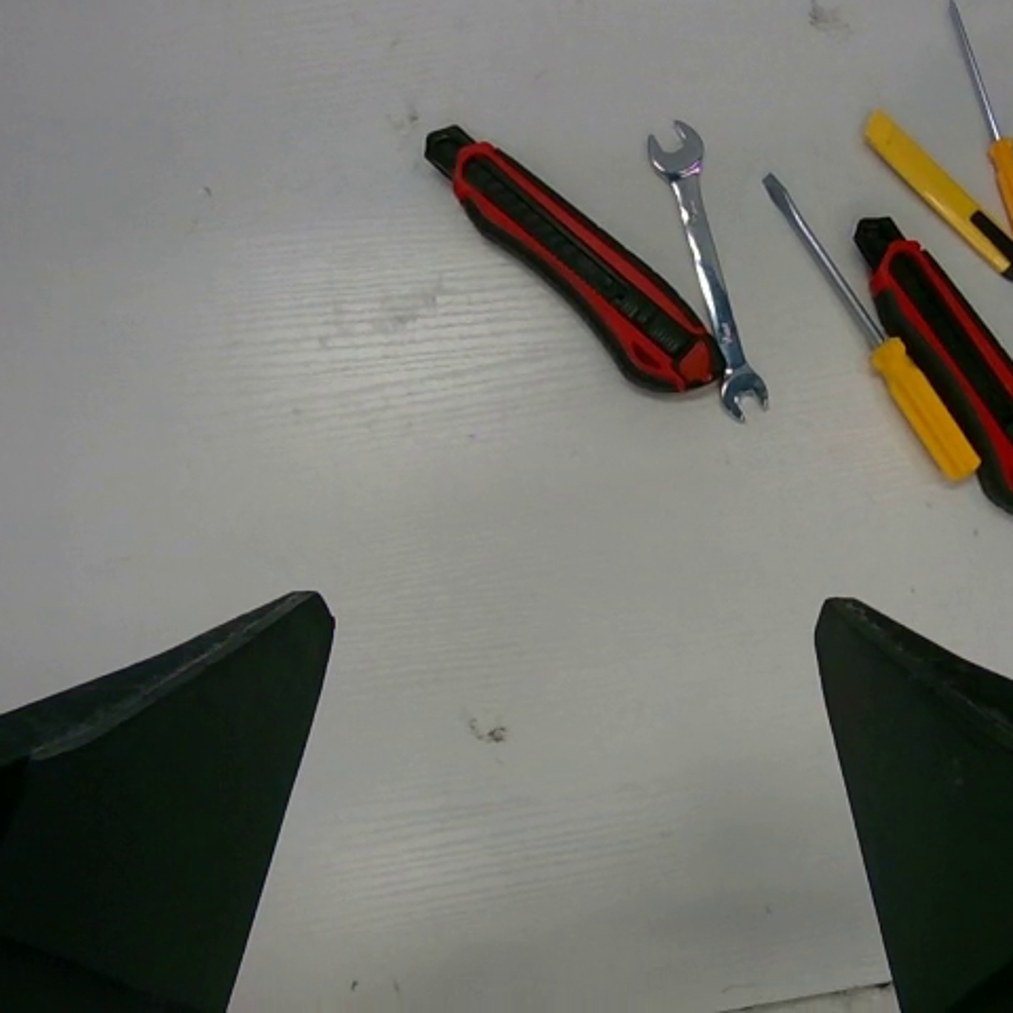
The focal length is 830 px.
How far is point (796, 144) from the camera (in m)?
0.371
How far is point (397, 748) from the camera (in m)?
0.355
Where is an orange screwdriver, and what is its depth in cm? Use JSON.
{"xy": [1011, 178], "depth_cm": 36.9}
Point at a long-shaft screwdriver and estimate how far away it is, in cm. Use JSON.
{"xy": [921, 406], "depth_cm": 35.8}
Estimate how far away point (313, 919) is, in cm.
35.0
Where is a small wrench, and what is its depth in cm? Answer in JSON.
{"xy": [678, 167], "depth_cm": 36.6}
